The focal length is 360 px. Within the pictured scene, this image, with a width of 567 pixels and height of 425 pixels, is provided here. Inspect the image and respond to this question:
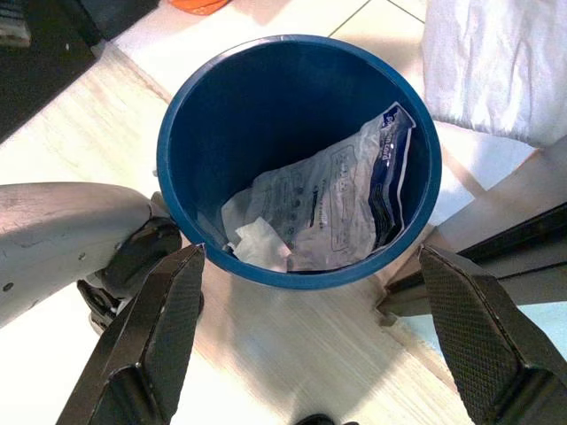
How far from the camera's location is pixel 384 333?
1.944 ft

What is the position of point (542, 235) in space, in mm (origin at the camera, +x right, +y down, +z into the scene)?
(168, 19, 233)

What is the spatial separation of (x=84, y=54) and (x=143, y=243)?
61.5 centimetres

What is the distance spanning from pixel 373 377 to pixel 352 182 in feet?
1.06

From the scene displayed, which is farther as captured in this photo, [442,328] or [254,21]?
[254,21]

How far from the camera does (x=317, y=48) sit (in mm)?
419

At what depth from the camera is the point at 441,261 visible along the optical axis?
0.330 feet

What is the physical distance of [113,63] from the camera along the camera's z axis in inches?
32.56

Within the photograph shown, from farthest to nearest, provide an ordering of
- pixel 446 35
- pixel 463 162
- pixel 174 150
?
pixel 463 162 > pixel 446 35 > pixel 174 150

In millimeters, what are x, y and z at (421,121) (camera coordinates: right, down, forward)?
(146, -91, 381)

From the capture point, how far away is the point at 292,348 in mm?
594

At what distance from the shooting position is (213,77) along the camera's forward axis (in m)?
0.41

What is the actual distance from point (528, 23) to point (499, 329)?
0.48 meters

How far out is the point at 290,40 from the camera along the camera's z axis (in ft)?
1.36

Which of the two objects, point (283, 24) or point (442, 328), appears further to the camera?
point (283, 24)

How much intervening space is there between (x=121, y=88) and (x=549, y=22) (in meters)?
0.77

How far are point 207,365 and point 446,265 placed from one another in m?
0.58

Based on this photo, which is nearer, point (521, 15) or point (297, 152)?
point (521, 15)

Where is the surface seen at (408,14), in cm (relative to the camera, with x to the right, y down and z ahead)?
(29.0, -44.5, 83.1)

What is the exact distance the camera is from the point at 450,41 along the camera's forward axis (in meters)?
0.50

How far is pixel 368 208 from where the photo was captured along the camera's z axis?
0.43 meters

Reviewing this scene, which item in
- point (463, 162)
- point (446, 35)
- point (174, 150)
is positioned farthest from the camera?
point (463, 162)

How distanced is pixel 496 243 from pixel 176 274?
10.57 inches
